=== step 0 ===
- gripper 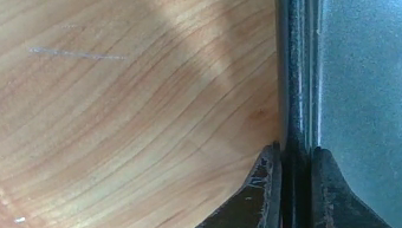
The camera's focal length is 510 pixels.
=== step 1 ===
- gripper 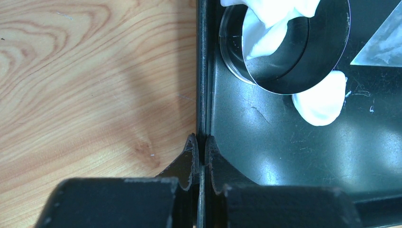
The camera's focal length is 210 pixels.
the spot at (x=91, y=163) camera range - 155 mm
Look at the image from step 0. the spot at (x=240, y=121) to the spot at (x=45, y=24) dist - 55 mm
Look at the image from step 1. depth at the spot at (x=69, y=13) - 119 mm
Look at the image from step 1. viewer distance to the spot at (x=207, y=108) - 148 mm
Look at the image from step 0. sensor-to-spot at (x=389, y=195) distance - 168 mm
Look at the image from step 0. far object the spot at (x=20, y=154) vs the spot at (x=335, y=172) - the spot at (x=20, y=154)
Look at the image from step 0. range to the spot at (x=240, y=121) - 145 mm
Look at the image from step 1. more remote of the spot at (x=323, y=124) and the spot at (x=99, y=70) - the spot at (x=323, y=124)
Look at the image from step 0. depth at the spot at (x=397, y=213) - 173 mm
